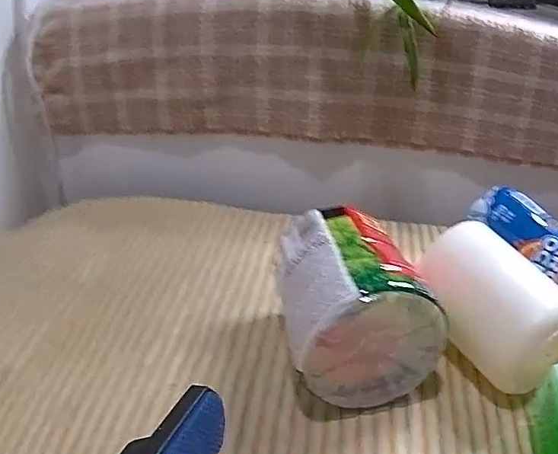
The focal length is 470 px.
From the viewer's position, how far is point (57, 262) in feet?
1.198

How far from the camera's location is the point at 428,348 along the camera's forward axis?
227mm

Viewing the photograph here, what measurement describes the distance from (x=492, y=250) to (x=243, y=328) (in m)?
0.164

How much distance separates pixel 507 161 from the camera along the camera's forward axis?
397 millimetres

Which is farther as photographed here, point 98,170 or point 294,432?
point 98,170

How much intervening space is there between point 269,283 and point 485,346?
16.3 centimetres

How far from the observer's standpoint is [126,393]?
25.5 centimetres

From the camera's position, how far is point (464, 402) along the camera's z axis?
0.241 m

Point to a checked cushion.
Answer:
[402,86]

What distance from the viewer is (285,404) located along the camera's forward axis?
0.817ft

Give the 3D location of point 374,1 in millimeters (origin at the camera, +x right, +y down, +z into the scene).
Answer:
(69, -189, 356)

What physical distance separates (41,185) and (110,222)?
0.150m

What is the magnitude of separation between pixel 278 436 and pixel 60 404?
0.133 m

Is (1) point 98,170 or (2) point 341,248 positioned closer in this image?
(2) point 341,248

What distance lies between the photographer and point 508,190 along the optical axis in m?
0.333

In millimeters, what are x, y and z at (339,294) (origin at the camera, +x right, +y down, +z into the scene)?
(27, 31, 211)

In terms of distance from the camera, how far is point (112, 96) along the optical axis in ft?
1.404

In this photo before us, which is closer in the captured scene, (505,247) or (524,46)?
(505,247)
